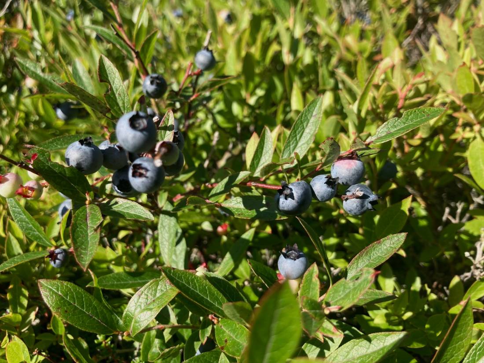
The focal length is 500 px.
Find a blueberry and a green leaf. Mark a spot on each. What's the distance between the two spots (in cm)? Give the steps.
Blueberry: at (136, 132), depth ≈ 9.6 cm
Green leaf: at (77, 306), depth ≈ 11.5 cm
Gap in the image plane ≈ 4.2 cm
Depth gap = 11.5 − 9.6 = 1.9 cm
Distance = √(gap in the image plane² + depth gap²) = √(4.2² + 1.9²) = 4.6 cm
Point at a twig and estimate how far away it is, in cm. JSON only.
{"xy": [167, 327], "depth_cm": 12.2}
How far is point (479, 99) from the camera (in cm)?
15.4
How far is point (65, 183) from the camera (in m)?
0.109
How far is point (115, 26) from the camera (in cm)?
15.2
